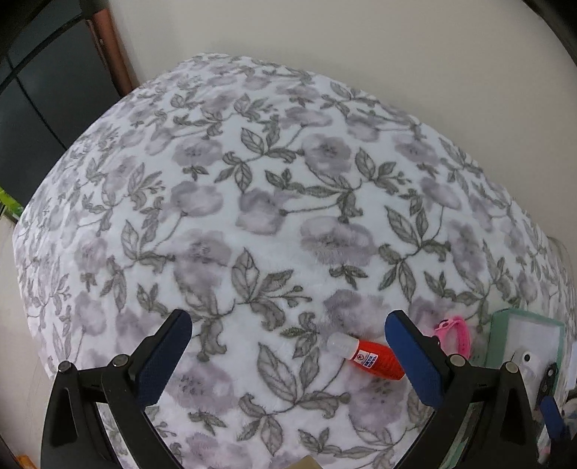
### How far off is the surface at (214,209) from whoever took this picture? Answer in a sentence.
The picture puts the surface at (214,209) at a depth of 233 mm.

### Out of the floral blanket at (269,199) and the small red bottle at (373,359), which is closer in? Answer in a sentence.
In the depth comparison of the floral blanket at (269,199) and the small red bottle at (373,359), the closer one is the small red bottle.

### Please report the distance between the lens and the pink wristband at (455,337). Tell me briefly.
The depth of the pink wristband at (455,337) is 174 mm.

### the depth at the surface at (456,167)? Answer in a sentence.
The camera is separated from the surface at (456,167) by 268 mm.

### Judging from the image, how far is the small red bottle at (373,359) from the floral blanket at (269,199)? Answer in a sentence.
The Euclidean distance from the small red bottle at (373,359) to the floral blanket at (269,199) measures 182 mm.

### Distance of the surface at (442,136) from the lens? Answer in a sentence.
The distance from the camera to the surface at (442,136) is 294 mm.

